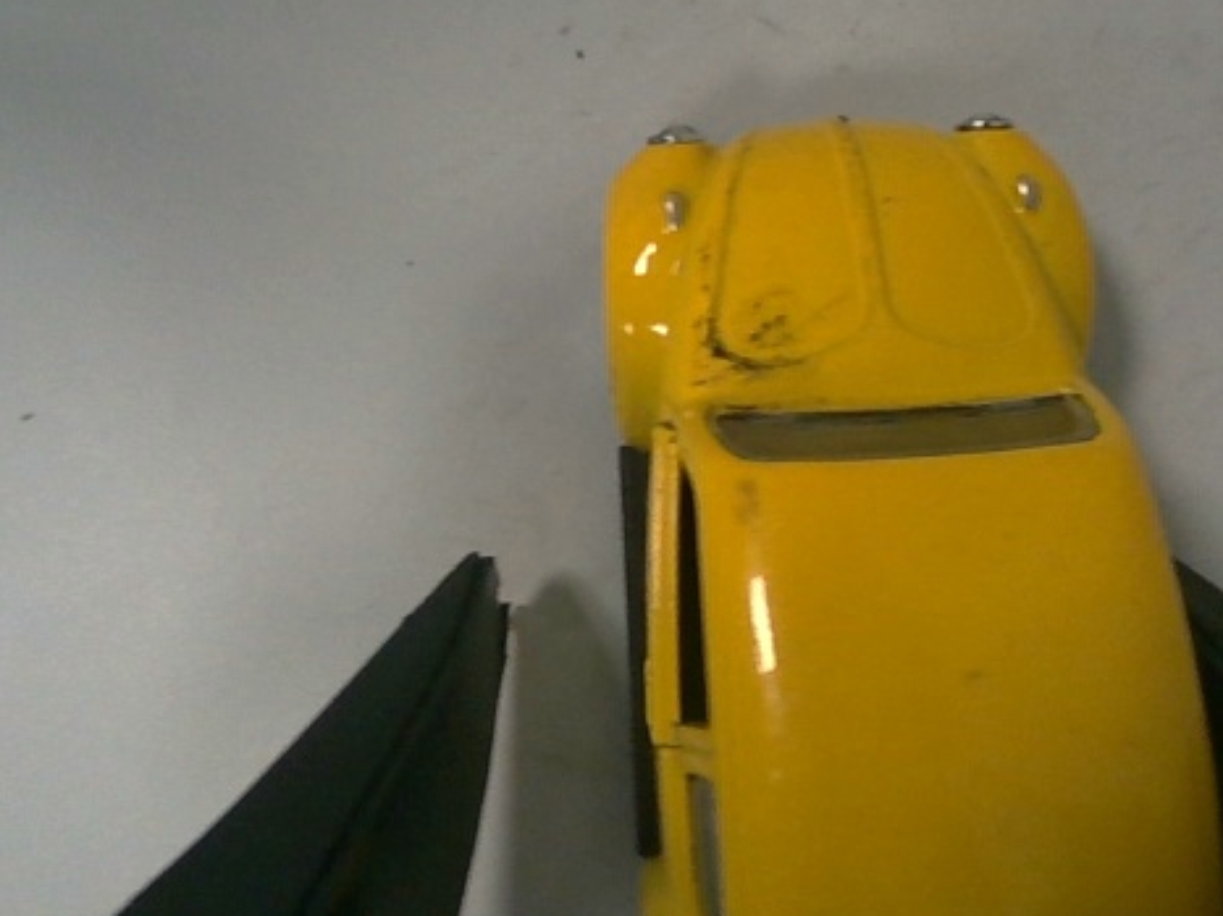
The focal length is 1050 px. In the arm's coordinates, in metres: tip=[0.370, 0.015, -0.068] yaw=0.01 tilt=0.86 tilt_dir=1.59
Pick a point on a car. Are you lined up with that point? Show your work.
Car: at (919, 733)
Going straight down, the gripper lands at: (749, 567)
Offset right in the picture ≈ 0.010 m
Offset up in the picture ≈ -0.014 m
Picture right, in the arm's axes = (cos(yaw), sin(yaw)) = (cos(0.01), sin(0.01)) = (1.000, 0.010)
Picture up, in the arm's axes = (-sin(yaw), cos(yaw)) = (-0.010, 1.000)
Move = offset right · picture right + offset up · picture up = 0.010 · (1.000, 0.010) + (-0.014) · (-0.010, 1.000) = (0.010, -0.014) m
Goal = tip + move = (0.370, 0.015) + (0.010, -0.014) = (0.380, 0.001) m
Length of the move = √(0.010² + (-0.014)²) = 0.017 m
Lined up (within 0.02 m)? 0.017 < 0.02, so yes
